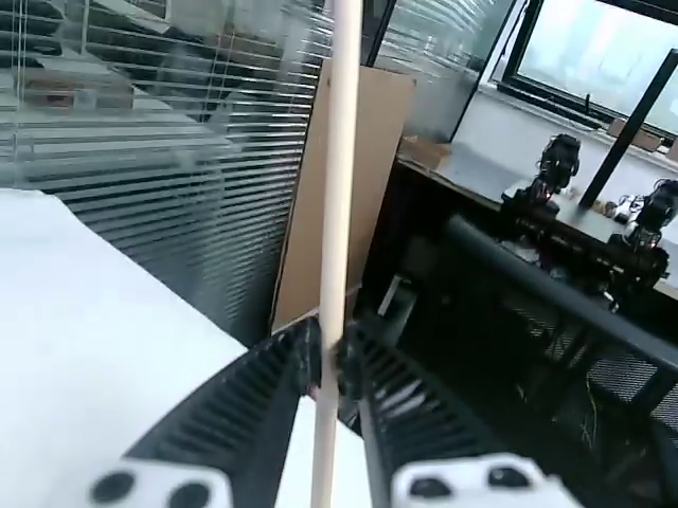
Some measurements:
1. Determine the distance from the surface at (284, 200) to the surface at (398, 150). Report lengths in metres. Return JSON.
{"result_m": 0.60}
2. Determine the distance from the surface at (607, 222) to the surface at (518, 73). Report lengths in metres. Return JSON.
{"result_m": 1.14}
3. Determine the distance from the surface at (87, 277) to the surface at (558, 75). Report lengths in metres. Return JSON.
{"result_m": 2.15}
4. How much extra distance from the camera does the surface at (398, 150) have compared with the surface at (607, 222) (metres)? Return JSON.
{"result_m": 0.38}
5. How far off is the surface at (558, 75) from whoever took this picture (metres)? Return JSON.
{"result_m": 2.11}
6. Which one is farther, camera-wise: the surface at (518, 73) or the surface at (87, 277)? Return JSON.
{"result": "surface at (518, 73)"}
